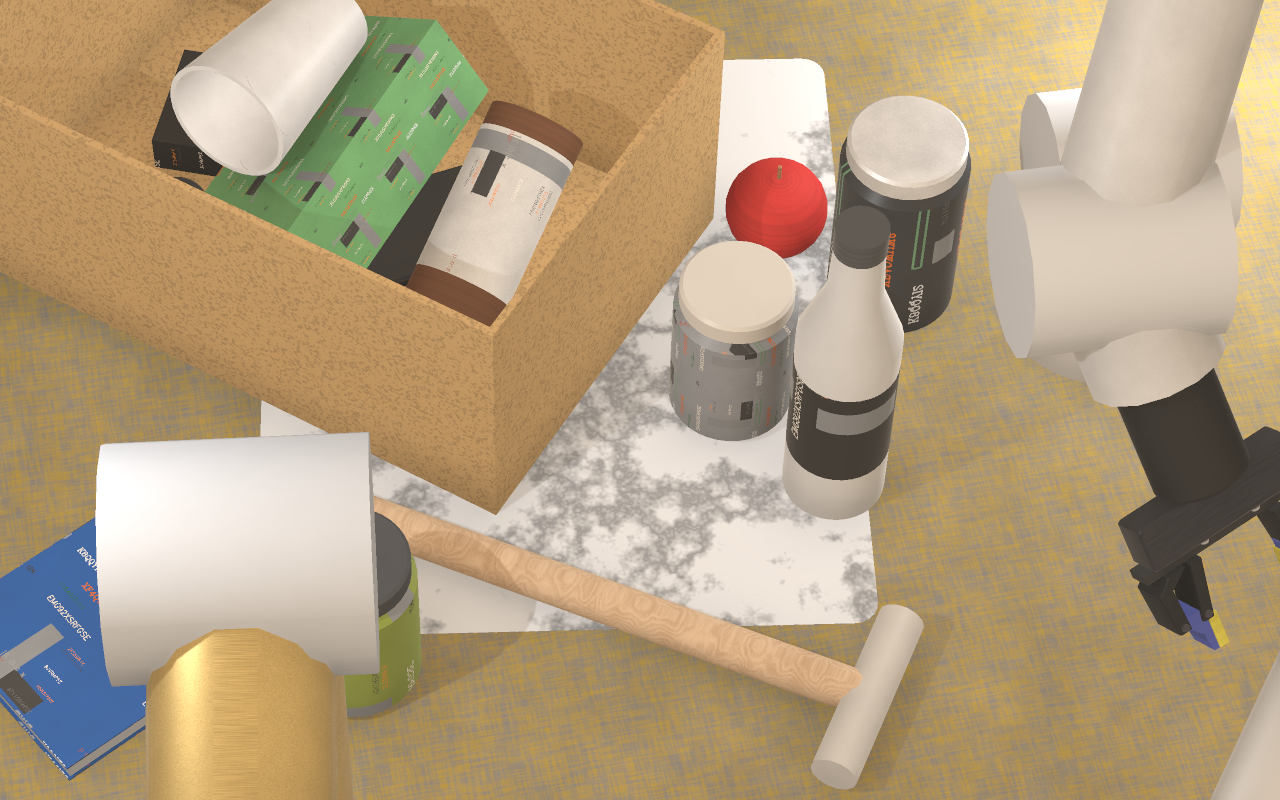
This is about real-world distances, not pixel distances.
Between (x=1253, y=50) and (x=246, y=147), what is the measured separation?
2.194ft

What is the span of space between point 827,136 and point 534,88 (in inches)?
7.58

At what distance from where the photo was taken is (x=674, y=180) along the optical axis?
6.670 feet

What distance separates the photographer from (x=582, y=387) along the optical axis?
80.44 inches

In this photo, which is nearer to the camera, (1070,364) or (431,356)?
(431,356)

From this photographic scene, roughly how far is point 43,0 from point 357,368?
307mm

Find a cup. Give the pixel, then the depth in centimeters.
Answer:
[267,80], 195.7 centimeters

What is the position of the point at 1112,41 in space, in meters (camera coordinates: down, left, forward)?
(-0.180, -0.237, 1.725)

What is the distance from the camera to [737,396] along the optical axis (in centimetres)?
199.2

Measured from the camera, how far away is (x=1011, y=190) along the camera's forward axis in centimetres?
173.8

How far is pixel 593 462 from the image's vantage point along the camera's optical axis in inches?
79.64

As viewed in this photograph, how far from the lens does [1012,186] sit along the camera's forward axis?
5.692 ft

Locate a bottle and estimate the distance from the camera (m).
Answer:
[496,212], 2.013 m

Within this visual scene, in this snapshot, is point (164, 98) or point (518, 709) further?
point (164, 98)

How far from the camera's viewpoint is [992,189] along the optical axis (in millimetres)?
1779

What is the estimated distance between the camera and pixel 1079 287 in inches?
67.67

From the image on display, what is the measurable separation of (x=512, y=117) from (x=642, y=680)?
344 millimetres

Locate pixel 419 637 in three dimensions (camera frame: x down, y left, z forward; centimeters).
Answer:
(13.1, 12.2, 190.5)

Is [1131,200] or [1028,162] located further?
[1028,162]
